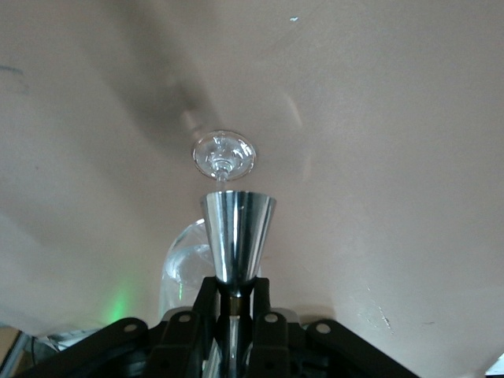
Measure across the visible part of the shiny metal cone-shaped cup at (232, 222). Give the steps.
Physical span ≈ 4.6 cm
Opposite edges: (218, 280), (240, 191)
Span in pixels = sqrt((240 - 218)^2 + (280 - 191)^2) = 92 px
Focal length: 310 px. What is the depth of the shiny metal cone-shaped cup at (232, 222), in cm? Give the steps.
Depth = focal length * physical span / span in pixels = 310 * 4.6 / 92 = 15.5 cm
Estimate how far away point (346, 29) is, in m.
0.242
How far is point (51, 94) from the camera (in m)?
0.282
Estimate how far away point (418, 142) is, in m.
0.324
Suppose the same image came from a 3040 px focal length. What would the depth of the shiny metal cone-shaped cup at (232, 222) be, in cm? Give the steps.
Depth = focal length * physical span / span in pixels = 3040 * 4.6 / 92 = 152.0 cm
